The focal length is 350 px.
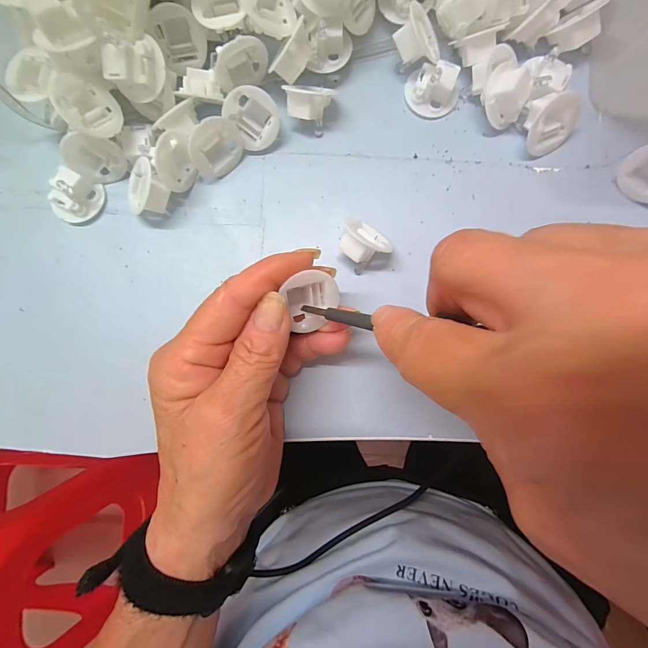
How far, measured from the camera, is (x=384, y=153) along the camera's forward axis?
0.723 ft

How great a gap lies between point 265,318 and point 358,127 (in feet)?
0.473

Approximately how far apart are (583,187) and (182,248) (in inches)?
9.72

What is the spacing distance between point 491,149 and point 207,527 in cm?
25.4

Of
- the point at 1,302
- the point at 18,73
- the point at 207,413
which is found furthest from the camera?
the point at 1,302

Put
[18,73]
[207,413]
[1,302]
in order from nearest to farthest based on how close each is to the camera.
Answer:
[207,413], [18,73], [1,302]

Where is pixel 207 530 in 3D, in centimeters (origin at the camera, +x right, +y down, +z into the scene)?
(-4.9, 8.7, 14.9)

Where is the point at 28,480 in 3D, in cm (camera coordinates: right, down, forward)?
(-77.4, 41.0, 92.8)

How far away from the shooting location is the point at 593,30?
20.1 cm

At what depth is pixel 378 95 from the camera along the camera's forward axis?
22.3cm

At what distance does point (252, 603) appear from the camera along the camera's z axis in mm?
266

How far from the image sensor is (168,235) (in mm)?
223

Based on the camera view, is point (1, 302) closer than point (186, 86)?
No

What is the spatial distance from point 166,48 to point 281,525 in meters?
0.370

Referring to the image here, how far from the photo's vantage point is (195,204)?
22.3 centimetres

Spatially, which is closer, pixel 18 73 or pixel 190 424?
pixel 190 424

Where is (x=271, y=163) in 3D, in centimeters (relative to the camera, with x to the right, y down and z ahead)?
(-3.3, -10.1, 22.3)

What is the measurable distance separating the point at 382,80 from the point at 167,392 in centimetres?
22.2

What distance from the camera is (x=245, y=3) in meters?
0.184

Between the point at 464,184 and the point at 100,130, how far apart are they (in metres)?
0.210

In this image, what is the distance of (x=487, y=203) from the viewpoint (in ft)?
0.706

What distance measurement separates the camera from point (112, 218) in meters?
0.223

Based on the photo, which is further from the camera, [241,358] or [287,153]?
[287,153]
